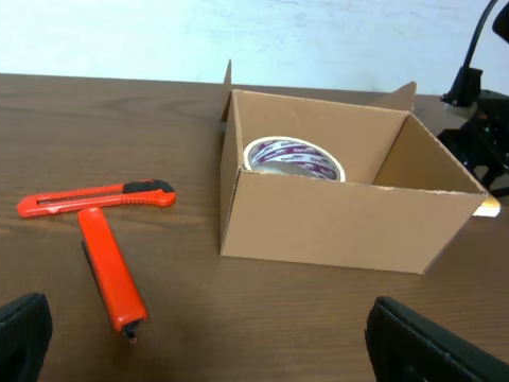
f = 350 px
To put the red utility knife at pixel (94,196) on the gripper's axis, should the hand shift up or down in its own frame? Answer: The gripper should go down.
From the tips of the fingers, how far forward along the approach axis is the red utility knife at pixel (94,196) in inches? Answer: 9.2 inches more.
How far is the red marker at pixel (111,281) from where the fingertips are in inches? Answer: I'd put it at 6.2 inches.
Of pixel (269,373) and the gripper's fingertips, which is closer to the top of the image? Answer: The gripper's fingertips are nearer the top of the image than pixel (269,373).
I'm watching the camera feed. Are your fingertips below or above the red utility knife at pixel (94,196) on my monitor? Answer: The fingertips appear below the red utility knife at pixel (94,196) in the photo.
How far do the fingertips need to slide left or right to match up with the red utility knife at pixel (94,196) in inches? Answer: That's 4.4 inches to the left.
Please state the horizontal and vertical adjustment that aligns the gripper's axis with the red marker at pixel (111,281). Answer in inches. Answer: It's 2.6 inches to the left and 3.4 inches down.
